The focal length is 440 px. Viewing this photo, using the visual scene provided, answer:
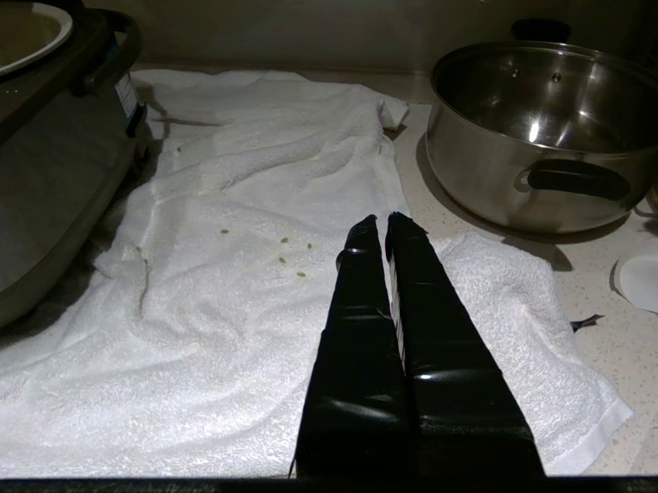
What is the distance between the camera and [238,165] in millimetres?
512

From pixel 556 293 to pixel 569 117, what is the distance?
0.31 meters

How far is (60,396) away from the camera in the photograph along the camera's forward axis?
327 mm

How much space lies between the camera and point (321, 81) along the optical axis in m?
0.65

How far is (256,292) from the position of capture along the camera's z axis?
389mm

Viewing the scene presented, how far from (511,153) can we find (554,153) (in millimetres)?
35

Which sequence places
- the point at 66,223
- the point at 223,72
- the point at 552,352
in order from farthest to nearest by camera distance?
the point at 223,72 → the point at 66,223 → the point at 552,352

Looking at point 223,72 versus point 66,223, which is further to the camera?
point 223,72

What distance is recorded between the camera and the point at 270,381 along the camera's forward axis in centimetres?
32.9

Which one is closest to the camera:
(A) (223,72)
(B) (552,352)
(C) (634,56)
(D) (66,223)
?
(B) (552,352)

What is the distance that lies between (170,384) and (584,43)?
0.65m

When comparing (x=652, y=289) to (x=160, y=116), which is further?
(x=160, y=116)

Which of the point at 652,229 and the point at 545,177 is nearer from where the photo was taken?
the point at 545,177

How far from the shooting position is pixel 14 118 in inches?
12.25

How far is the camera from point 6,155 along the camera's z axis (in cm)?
30.7

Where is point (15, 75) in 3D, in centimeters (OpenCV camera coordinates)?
(-23.3, -12.7, 33.8)

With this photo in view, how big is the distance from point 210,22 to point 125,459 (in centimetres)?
59.5

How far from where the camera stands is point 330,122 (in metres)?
0.57

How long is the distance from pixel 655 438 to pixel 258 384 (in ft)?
0.95

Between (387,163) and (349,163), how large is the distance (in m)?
0.05

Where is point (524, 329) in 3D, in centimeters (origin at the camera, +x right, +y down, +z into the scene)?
(13.2, 5.6, 28.9)

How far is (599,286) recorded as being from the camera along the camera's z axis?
0.40 meters

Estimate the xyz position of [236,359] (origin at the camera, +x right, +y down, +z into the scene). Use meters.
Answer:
(-0.071, 0.087, 0.344)
